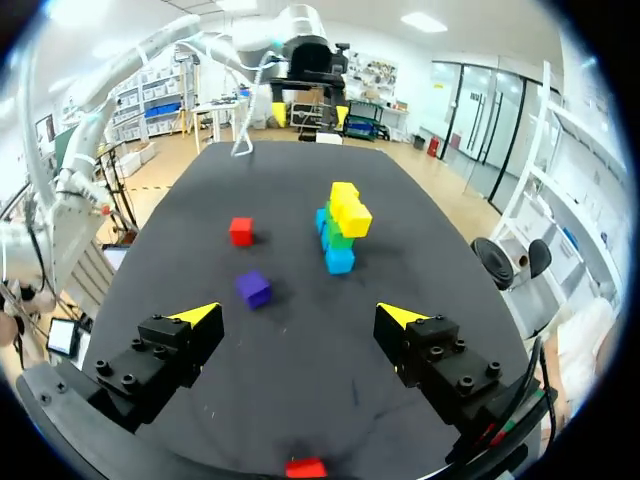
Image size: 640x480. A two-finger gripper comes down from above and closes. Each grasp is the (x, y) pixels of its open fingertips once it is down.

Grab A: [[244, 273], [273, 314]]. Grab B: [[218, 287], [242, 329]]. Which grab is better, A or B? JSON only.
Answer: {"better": "A", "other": "misses"}

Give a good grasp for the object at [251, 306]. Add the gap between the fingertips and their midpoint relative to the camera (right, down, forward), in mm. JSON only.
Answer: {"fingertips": [[234, 304], [271, 284]], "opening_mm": 53, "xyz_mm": [-64, 75, 242]}

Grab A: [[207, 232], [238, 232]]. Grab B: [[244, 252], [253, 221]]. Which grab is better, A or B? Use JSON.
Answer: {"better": "B", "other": "finger_hits_object"}

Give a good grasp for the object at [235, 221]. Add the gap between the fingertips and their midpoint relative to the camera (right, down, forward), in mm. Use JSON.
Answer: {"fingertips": [[226, 235], [259, 236]], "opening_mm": 53, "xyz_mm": [-99, 5, 319]}

